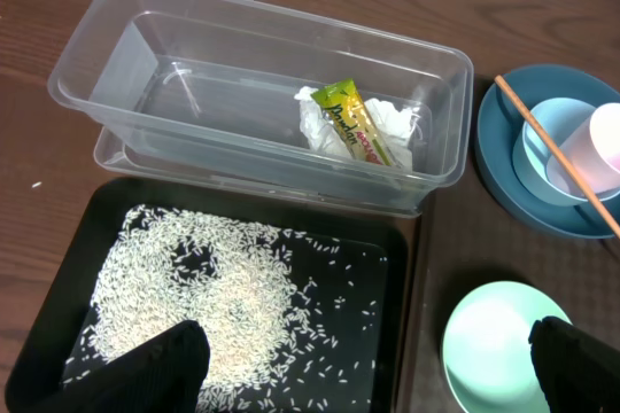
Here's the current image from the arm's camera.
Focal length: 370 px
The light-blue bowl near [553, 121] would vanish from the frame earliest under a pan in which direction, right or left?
left
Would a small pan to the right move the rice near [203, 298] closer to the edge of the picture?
yes
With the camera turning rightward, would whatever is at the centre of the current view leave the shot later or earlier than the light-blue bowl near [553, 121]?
earlier
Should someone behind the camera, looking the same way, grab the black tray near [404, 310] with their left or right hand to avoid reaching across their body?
right
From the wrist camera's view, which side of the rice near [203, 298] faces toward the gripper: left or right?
right
